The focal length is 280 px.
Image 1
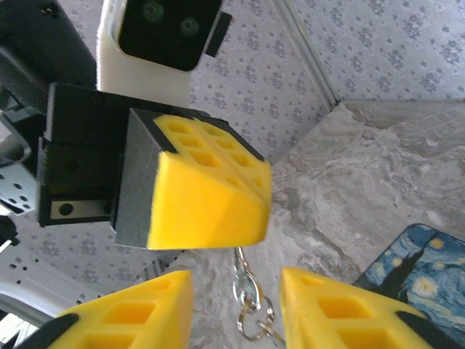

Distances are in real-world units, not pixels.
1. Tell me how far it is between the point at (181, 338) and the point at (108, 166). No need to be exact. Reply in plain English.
The distance is about 3 inches.
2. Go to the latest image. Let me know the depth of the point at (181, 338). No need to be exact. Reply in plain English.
The depth is 3 inches.
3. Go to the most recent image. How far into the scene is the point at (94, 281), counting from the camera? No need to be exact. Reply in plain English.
30 inches.
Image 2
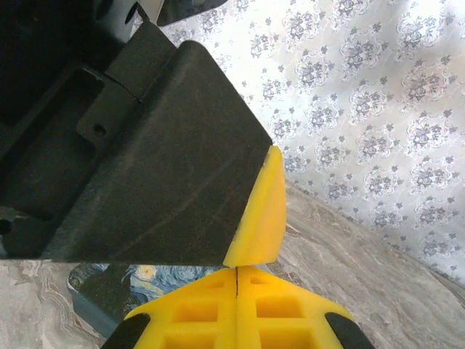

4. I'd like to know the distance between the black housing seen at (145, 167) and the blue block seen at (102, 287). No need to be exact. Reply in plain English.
That's roughly 12 inches.
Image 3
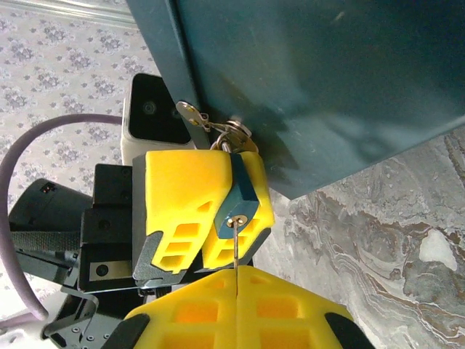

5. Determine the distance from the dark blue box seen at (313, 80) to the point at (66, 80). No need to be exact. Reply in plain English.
Roughly 31 inches in a straight line.
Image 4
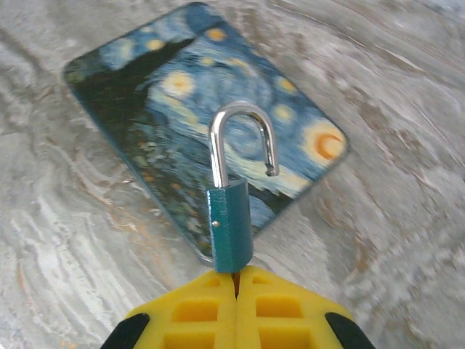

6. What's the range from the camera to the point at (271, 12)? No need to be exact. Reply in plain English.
Its depth is about 13 inches.
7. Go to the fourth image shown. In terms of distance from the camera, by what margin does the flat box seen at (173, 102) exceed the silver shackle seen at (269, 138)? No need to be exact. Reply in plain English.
By about 4 inches.
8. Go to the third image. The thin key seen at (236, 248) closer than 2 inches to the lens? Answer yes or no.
no
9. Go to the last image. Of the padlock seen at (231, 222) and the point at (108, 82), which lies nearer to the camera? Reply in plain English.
The padlock seen at (231, 222).
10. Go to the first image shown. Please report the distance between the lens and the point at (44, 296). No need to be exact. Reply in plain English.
That's 16 inches.
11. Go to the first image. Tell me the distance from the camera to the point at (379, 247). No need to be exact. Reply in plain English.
The point at (379, 247) sits about 17 inches away.
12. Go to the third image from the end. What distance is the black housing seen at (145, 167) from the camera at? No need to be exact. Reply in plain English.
The black housing seen at (145, 167) sits about 2 inches away.
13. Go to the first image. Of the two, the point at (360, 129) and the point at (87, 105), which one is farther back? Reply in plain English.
The point at (360, 129) is further.
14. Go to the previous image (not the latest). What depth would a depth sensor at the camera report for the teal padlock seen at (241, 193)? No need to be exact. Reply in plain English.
I'd say 4 inches.
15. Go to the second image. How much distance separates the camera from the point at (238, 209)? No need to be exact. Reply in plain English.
I'd estimate 3 inches.
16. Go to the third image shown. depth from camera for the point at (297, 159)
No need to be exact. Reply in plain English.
The camera is 4 inches from the point at (297, 159).
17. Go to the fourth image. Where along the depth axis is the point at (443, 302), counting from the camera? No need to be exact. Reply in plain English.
Depth: 9 inches.
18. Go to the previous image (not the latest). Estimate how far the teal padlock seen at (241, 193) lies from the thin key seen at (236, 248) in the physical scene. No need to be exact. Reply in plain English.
The distance is about 1 inch.
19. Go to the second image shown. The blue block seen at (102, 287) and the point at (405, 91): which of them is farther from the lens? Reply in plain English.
Probably the point at (405, 91).
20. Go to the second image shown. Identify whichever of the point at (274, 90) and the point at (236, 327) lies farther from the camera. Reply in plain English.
My answer is the point at (274, 90).
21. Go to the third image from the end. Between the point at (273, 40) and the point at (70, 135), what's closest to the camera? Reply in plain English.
That would be the point at (70, 135).
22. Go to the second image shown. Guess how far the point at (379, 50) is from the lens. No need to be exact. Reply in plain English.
It's about 19 inches away.
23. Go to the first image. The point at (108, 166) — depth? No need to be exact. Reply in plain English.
5 inches or so.
